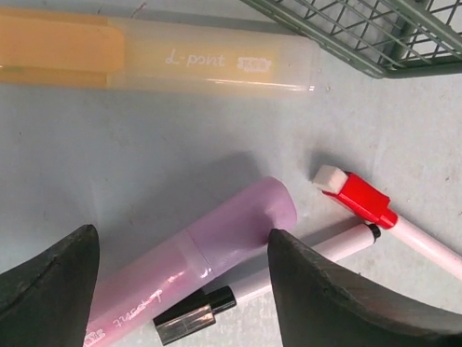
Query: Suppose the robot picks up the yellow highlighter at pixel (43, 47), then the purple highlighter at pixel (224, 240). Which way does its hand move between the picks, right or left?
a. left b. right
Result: b. right
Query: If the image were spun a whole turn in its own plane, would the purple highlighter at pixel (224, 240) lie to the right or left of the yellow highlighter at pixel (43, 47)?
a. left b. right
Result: b. right
